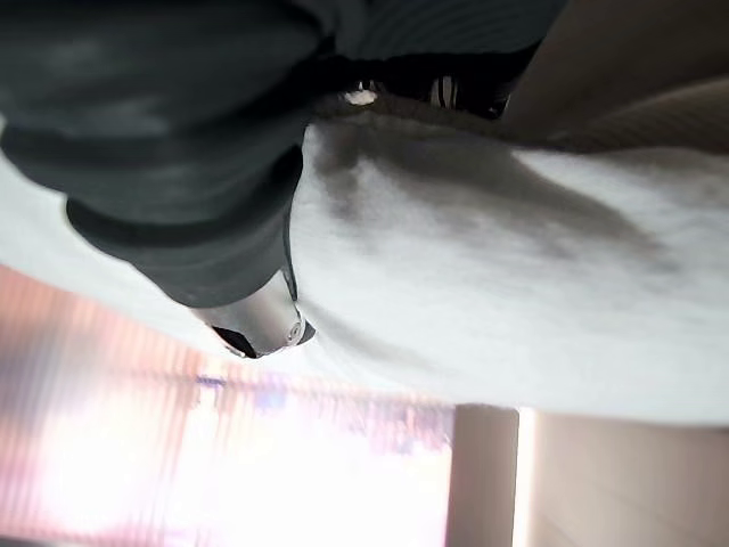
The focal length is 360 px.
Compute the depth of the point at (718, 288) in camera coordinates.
About 9.9 cm.
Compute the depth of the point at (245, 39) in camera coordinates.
About 5.4 cm.
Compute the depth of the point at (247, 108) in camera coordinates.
About 6.4 cm.
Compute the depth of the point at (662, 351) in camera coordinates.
About 12.6 cm.
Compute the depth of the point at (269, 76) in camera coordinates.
About 6.2 cm.
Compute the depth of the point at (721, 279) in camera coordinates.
About 9.7 cm.
